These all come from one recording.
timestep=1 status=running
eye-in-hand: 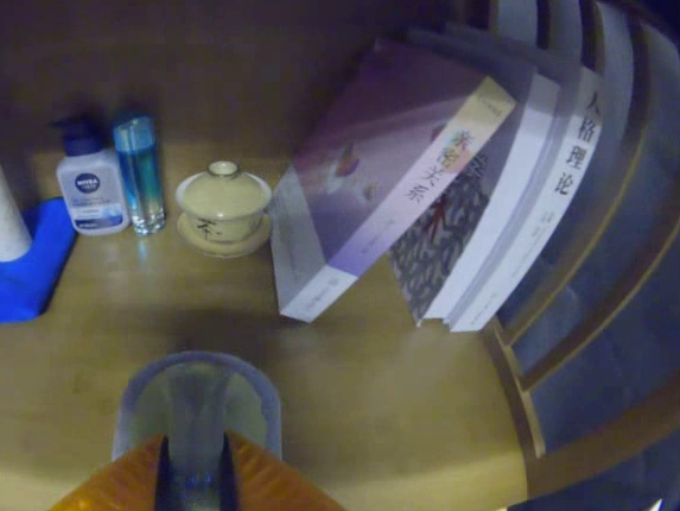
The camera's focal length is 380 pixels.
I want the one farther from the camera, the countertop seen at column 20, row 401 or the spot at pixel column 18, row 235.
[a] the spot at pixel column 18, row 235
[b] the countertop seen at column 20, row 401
a
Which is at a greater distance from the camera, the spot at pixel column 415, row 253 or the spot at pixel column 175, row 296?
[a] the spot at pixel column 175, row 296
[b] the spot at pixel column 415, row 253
b
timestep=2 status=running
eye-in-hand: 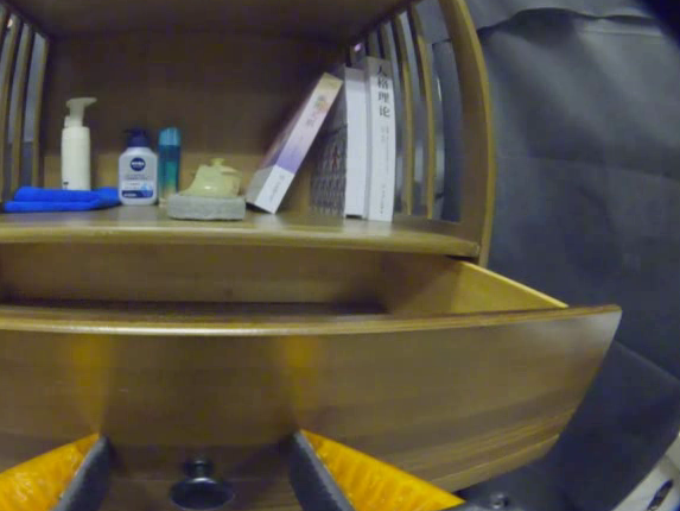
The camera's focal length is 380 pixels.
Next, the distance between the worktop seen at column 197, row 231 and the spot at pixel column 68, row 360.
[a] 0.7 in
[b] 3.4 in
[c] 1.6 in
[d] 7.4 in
d
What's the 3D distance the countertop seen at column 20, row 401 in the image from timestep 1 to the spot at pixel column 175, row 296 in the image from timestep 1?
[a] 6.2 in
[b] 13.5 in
a
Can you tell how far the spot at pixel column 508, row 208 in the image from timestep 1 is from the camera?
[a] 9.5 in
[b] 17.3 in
a
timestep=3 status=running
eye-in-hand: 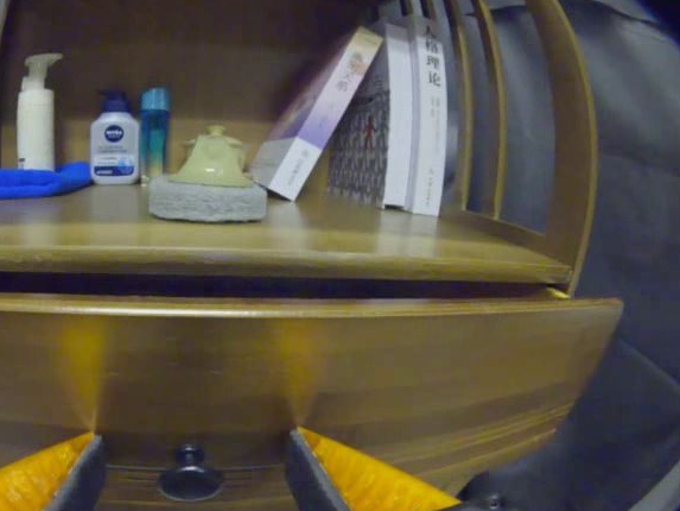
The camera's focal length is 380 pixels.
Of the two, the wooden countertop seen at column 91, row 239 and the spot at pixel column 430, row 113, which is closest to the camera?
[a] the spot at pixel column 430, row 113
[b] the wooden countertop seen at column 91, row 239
b
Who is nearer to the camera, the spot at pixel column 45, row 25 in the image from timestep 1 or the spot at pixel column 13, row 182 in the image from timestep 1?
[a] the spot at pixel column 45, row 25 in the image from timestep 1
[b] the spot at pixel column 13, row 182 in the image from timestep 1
a
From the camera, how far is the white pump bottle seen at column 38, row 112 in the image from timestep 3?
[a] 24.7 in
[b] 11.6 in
b
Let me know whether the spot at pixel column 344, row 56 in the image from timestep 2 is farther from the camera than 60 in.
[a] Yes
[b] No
b
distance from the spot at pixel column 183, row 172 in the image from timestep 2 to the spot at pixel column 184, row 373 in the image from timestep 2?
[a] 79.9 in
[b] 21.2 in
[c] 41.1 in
b
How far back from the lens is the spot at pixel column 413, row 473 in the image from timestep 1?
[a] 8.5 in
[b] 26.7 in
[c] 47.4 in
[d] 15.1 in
a
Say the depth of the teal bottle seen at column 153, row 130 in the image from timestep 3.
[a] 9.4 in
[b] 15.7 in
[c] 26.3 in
b
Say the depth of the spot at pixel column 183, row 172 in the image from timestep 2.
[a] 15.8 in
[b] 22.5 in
b
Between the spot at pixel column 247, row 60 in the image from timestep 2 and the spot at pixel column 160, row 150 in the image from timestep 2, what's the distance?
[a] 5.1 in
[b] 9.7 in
b
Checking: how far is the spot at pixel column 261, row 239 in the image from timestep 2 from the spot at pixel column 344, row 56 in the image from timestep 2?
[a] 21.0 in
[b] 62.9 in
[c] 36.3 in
a
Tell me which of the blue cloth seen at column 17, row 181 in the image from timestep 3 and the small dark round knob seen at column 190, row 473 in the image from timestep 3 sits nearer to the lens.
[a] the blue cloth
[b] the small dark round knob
b
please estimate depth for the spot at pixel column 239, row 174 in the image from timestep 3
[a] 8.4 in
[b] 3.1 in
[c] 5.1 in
a
